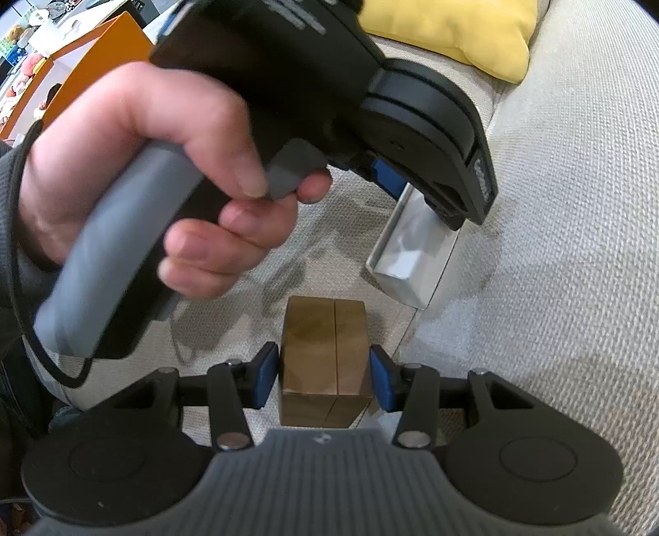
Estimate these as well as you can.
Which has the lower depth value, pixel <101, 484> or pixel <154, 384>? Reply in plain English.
Measured from the camera, the closer of pixel <101, 484> and pixel <154, 384> is pixel <101, 484>.
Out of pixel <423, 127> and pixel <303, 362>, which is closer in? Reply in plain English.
Of pixel <423, 127> and pixel <303, 362>, nearest the camera position is pixel <423, 127>.
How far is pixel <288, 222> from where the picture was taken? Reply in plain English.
Pixel <288, 222> is at a depth of 10.8 cm.
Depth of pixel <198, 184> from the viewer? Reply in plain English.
Pixel <198, 184> lies at roughly 8.5 cm from the camera.
